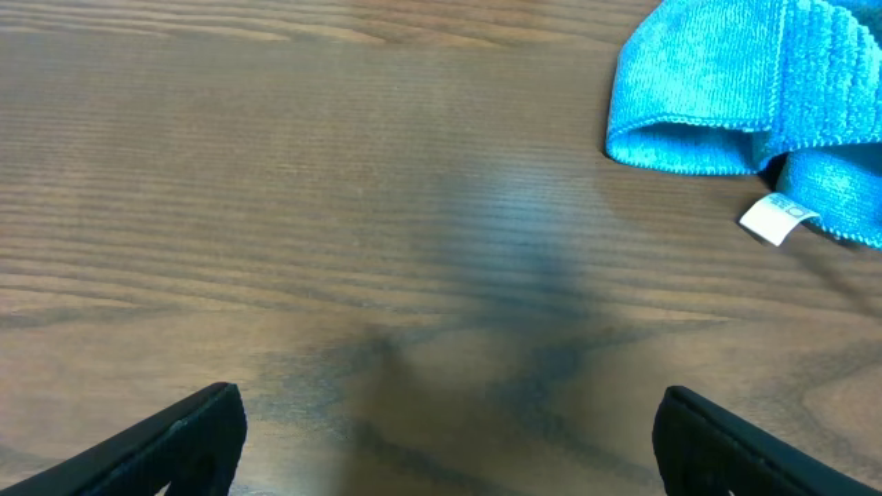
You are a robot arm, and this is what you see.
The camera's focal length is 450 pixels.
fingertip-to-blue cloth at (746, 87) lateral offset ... right by 0.14m
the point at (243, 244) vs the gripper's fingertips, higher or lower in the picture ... higher
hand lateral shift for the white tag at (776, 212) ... right by 0.17m
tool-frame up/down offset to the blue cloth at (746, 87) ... up by 0.05m
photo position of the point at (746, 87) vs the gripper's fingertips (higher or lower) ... higher
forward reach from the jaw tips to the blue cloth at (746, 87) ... 0.14m
